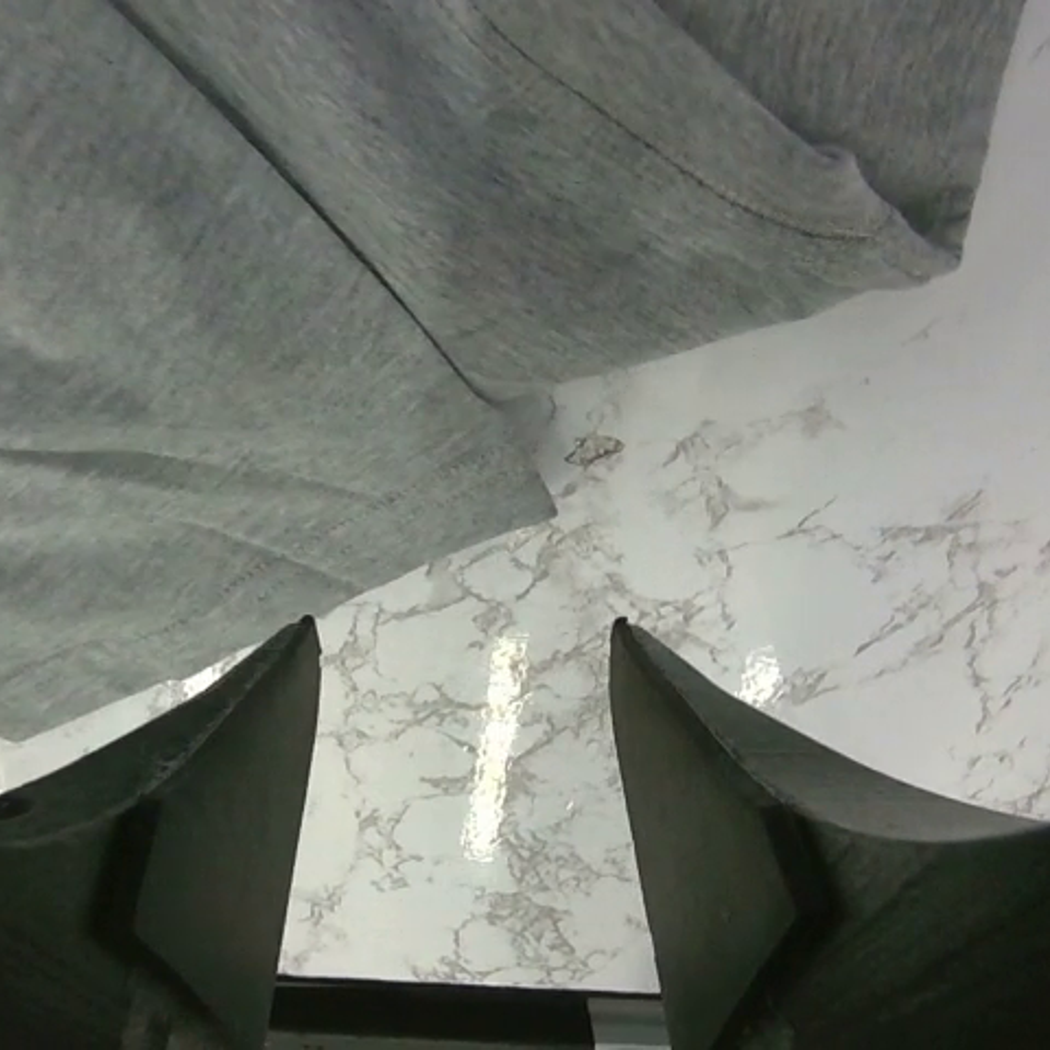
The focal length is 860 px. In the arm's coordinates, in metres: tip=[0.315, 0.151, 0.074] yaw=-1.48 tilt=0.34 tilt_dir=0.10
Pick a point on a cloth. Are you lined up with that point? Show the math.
Cloth: at (167, 294)
Where the gripper would land: (464, 487)
Gap right in the picture ≈ -0.061 m
Gap up in the picture ≈ 0.047 m
Picture right, in the arm's axes = (cos(yaw), sin(yaw)) = (cos(-1.48), sin(-1.48)) = (0.091, -0.996)
Picture up, in the arm's axes = (-sin(yaw), cos(yaw)) = (0.996, 0.091)
Move = gap right × picture right + gap up × picture up = -0.061 × (0.091, -0.996) + 0.047 × (0.996, 0.091) = (0.041, 0.065) m
Goal = tip + move = (0.315, 0.151) + (0.041, 0.065) = (0.356, 0.216) m
Length of the move = √(0.041² + 0.065²) = 0.077 m
Lined up (within 0.02 m)? 0.077 ≥ 0.02, so no
